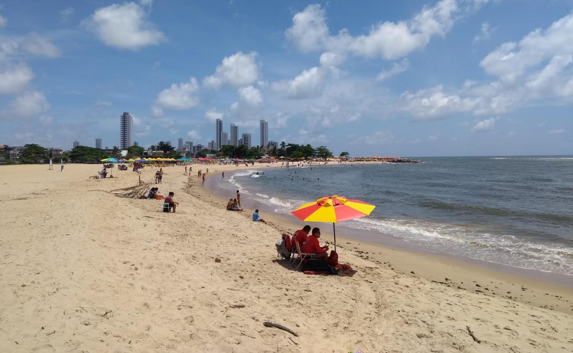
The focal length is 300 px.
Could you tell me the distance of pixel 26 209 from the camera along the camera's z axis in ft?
31.2

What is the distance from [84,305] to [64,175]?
34.3 metres

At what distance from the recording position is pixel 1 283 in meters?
4.16

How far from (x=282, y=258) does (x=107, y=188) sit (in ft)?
57.4

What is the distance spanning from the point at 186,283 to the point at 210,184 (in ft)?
97.0

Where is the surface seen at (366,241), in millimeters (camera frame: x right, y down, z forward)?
(3019, 2440, 11141)

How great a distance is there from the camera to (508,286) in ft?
23.3

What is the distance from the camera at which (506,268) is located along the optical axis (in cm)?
850

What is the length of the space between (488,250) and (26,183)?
28.7 m

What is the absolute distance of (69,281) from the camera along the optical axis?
4.33 m

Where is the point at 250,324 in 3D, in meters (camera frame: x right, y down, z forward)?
(-0.50, 2.03, 4.09)

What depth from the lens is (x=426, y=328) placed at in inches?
176

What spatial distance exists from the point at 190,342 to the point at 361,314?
2711 mm

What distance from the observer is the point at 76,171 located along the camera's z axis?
1556 inches

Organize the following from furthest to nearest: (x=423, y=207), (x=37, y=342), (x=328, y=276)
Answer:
(x=423, y=207) → (x=328, y=276) → (x=37, y=342)

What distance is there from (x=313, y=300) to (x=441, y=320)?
6.78ft

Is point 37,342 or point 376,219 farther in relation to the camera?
point 376,219

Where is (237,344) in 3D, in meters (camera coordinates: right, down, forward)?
(-0.60, 2.05, 3.63)

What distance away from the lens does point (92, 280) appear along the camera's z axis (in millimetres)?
4453

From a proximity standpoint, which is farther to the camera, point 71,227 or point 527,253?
point 527,253

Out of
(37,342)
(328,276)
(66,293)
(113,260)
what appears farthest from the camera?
(328,276)

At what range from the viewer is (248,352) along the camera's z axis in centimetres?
351
